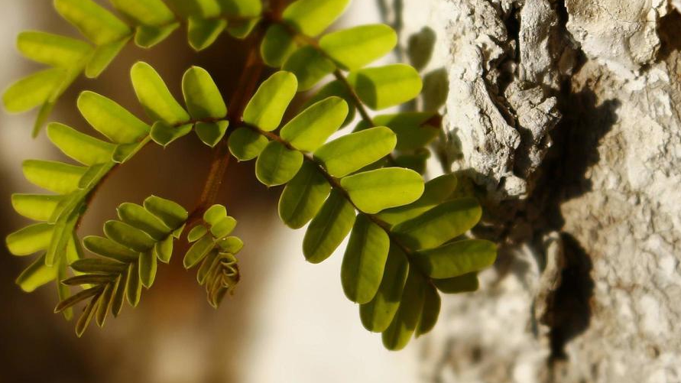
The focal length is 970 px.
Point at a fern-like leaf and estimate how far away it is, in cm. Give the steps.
Location: (123, 259)
Edges: (76, 333), (171, 202)
Apparent size = √((171 − 76)² + (333 − 202)²) = 162 px
Physical size ≈ 1.7 cm
Distance from the camera = focal length × physical size ÷ apparent size = 970 × 1.7 ÷ 162 = 10.2 cm
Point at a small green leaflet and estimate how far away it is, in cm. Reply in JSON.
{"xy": [364, 260], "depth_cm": 10.6}
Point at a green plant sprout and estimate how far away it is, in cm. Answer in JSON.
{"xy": [258, 124], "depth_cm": 11.0}
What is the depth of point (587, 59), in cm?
11.1
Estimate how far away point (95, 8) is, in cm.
11.8
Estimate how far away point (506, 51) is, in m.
0.109
